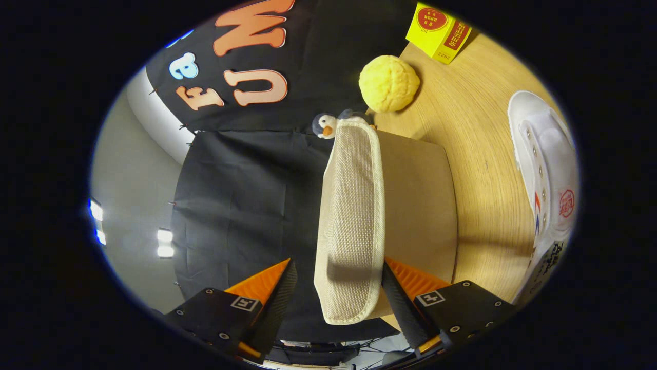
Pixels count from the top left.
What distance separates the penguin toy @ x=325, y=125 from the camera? Roughly 50.8 centimetres.
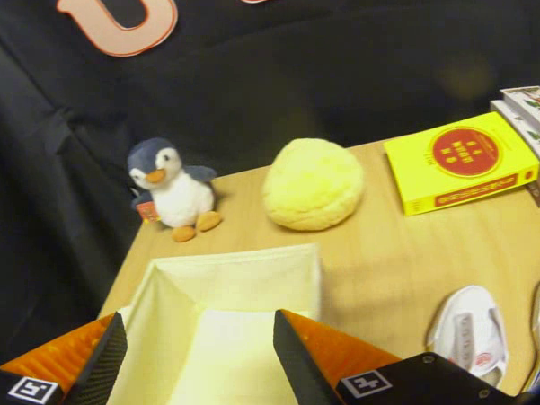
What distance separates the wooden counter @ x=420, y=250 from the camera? Roughly 39.1 centimetres.
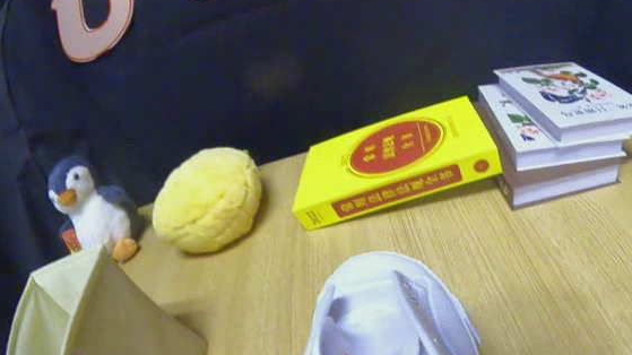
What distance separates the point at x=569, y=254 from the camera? Roughly 30.1 centimetres.
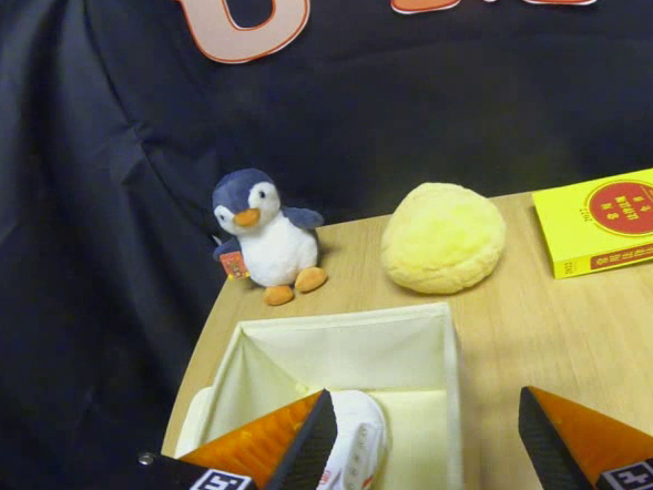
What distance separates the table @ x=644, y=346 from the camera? Roughly 27.4 centimetres.
